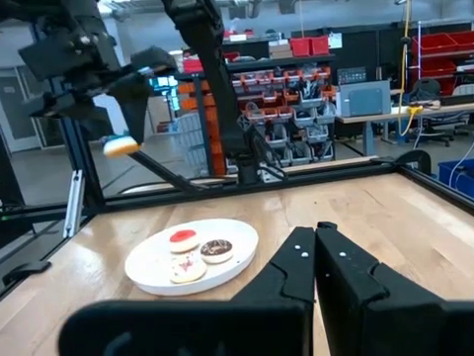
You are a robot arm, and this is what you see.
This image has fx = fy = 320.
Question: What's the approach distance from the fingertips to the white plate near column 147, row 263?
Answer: 11.9 in ahead.

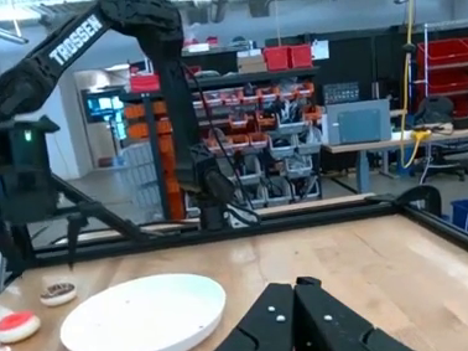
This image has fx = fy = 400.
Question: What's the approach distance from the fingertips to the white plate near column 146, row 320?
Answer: 12.6 in ahead.

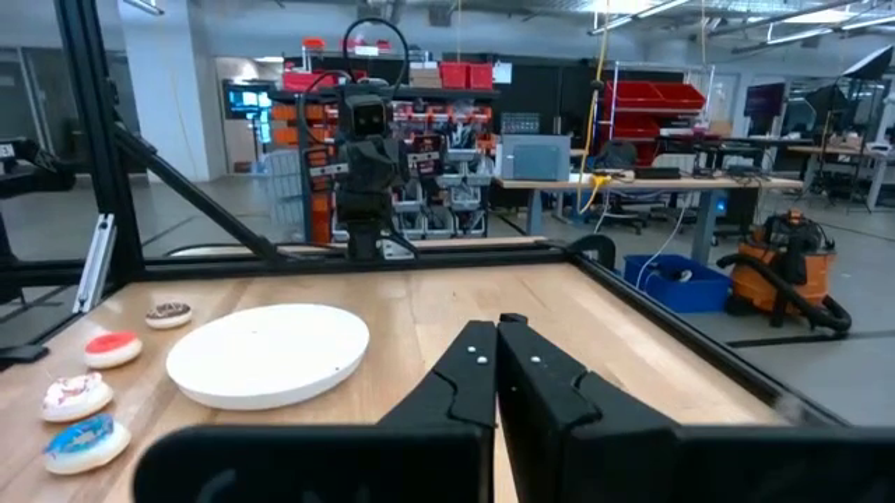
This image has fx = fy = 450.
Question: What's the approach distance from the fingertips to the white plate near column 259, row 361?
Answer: 11.7 in ahead.

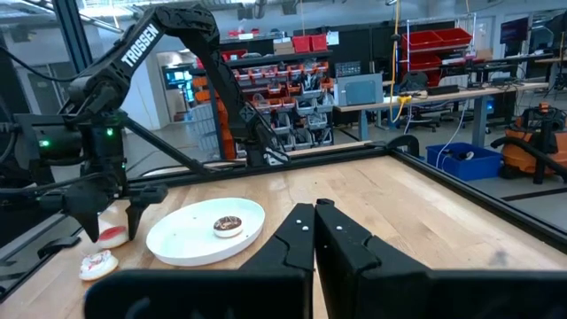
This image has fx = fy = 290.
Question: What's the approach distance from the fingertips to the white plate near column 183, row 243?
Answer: 11.4 in ahead.

